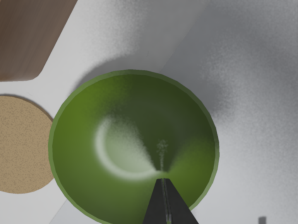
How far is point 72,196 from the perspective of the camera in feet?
0.427

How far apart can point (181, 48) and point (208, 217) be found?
0.494 feet

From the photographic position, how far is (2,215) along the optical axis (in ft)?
0.545

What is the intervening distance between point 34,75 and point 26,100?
23mm

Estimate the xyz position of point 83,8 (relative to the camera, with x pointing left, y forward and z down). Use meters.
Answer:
(0.048, 0.130, -0.076)

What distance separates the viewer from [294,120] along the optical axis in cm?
14.4

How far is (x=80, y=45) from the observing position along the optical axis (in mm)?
135

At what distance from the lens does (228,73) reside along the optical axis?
13.7cm

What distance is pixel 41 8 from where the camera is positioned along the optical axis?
10.3 centimetres

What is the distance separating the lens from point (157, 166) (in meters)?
0.149

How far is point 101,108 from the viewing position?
13.5cm

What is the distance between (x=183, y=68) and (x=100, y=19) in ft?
0.236

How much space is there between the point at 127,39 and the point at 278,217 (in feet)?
0.671

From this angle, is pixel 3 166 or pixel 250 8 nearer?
pixel 250 8

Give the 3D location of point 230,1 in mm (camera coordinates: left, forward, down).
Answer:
(-59, 127, -79)
